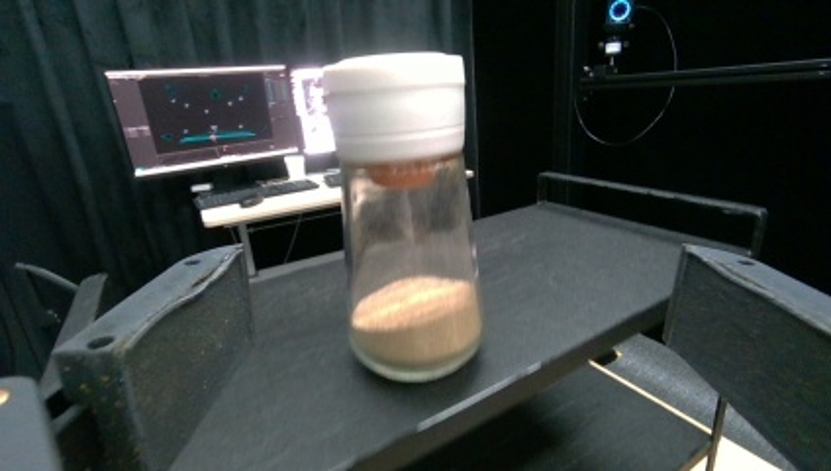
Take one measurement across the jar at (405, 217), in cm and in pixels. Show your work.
True span ≈ 5.3 cm
Edges: (344, 222), (469, 213)
Span in the image = √((469 − 344)² + (222 − 213)²) = 125 px
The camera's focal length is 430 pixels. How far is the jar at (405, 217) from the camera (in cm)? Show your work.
Depth = focal length × true span ÷ span in the image = 430 × 5.3 ÷ 125 = 18.2 cm
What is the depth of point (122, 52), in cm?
158.2
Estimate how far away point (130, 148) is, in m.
1.482
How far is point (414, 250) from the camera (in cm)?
16.7
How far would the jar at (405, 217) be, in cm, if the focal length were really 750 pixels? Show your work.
Depth = focal length × true span ÷ span in the image = 750 × 5.3 ÷ 125 = 31.8 cm
